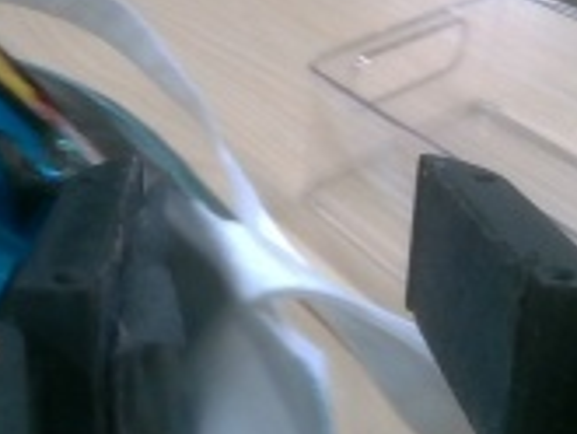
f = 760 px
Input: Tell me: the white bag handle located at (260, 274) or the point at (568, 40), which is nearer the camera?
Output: the white bag handle located at (260, 274)
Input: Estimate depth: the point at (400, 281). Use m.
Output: 0.36 m
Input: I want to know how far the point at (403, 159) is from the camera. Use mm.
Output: 327 mm
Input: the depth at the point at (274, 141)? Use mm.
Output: 433 mm
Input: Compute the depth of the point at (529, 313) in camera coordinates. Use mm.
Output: 75 mm
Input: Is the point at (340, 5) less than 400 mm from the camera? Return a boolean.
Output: false
